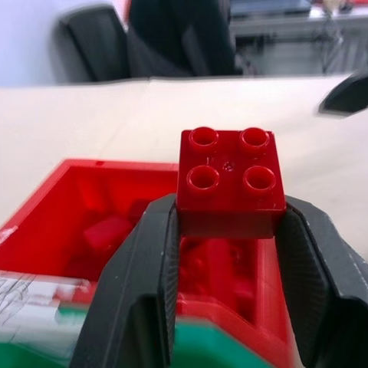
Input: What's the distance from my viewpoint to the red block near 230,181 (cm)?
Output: 8.8
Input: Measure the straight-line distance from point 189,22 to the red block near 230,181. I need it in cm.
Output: 88.1
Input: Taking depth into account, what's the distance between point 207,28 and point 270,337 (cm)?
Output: 87.6
